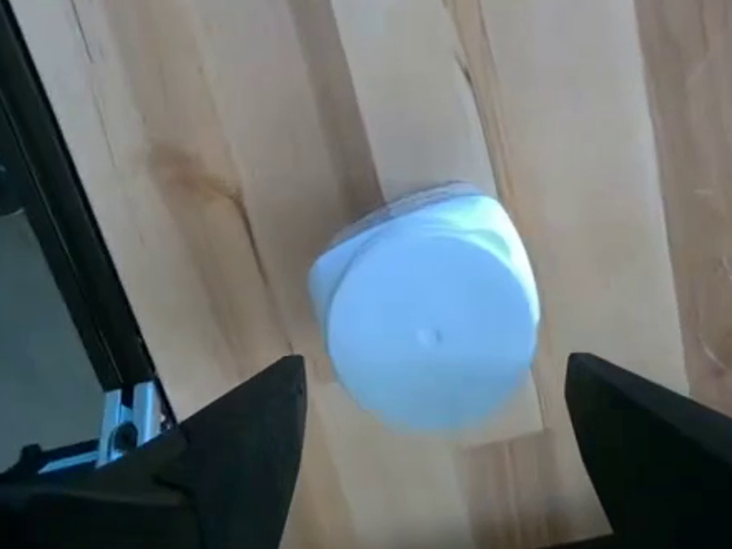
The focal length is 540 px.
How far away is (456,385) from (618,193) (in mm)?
107

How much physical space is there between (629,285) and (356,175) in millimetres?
99

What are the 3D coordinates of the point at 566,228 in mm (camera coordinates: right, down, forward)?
(67, -15, 176)

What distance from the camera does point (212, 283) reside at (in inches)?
7.45

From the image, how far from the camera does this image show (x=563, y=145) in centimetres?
16.9

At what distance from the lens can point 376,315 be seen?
0.099m

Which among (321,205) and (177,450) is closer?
(177,450)

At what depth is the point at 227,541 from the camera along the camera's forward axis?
0.224ft

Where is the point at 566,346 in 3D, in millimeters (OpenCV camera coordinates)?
(71, 25, 186)

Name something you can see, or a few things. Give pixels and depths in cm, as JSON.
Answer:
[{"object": "white-capped bottle", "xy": [428, 326], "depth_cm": 9.9}]

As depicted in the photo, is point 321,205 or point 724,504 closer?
point 724,504

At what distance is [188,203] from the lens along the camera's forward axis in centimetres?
18.3

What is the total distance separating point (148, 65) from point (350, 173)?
71mm

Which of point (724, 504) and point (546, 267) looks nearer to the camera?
point (724, 504)

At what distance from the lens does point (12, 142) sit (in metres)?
0.179

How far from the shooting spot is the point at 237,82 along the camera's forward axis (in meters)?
0.172

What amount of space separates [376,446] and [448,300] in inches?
4.71

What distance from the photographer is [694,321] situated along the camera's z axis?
18.0cm
